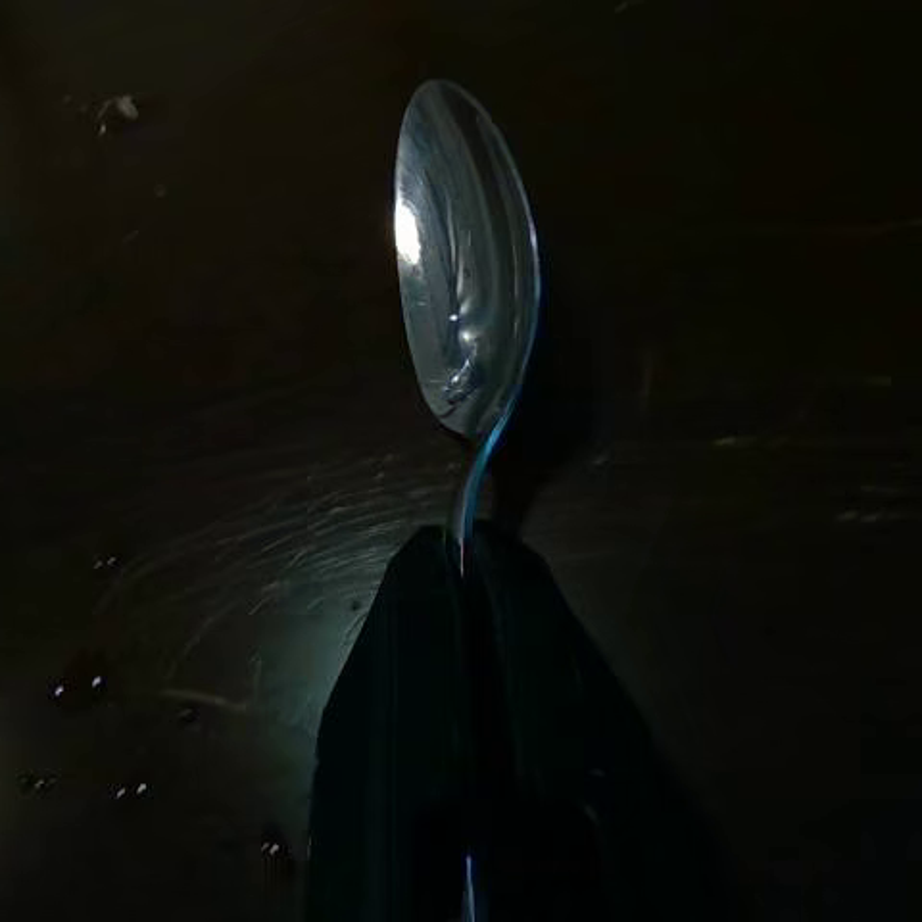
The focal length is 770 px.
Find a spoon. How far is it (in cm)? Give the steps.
Location: (465, 231)
Edge pixels: (408, 332), (538, 317)
Size in the image = sqrt((538 - 408)^2 + (332 - 317)^2) = 131 px
Actual size: about 2.0 cm
Depth = focal length * actual size / size in the image = 770 * 2.0 / 131 = 11.8 cm
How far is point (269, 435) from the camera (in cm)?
14.6
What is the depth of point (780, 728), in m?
0.098
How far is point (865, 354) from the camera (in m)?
0.110
